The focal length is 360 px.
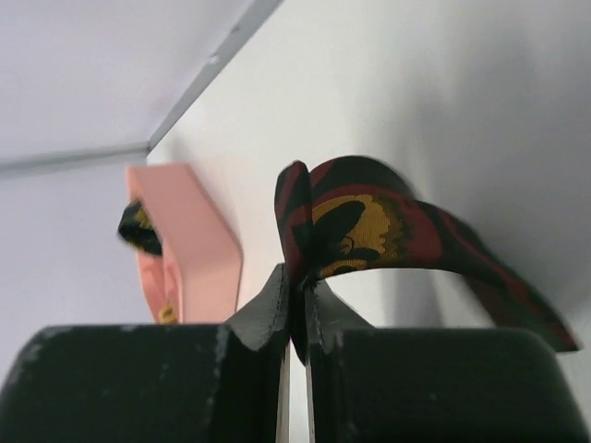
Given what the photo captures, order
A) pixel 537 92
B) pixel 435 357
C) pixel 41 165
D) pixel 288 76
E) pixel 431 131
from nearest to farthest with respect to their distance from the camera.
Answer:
1. pixel 435 357
2. pixel 537 92
3. pixel 431 131
4. pixel 288 76
5. pixel 41 165

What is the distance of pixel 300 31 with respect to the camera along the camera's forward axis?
0.933 feet

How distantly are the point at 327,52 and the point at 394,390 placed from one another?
27.1cm

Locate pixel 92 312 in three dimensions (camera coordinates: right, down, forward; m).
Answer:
(-0.414, 0.184, 0.772)

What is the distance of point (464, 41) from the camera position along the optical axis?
185 millimetres

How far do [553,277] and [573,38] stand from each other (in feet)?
0.345

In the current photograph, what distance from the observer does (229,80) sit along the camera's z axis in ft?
1.291

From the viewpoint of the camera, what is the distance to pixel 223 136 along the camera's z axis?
1.427 feet

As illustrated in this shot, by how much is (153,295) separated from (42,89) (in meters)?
0.362

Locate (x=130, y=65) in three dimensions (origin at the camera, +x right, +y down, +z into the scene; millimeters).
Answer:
(-174, -173, 399)

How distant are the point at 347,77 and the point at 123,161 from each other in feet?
2.270

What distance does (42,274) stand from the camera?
72.6 centimetres

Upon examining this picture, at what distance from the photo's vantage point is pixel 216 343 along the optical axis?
0.126 feet

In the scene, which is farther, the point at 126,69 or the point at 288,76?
the point at 126,69

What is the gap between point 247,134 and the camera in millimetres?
385

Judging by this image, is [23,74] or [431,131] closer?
[431,131]

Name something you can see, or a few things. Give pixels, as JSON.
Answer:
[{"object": "tie", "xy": [369, 217]}]

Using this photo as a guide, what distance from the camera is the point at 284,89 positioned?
1.044 feet
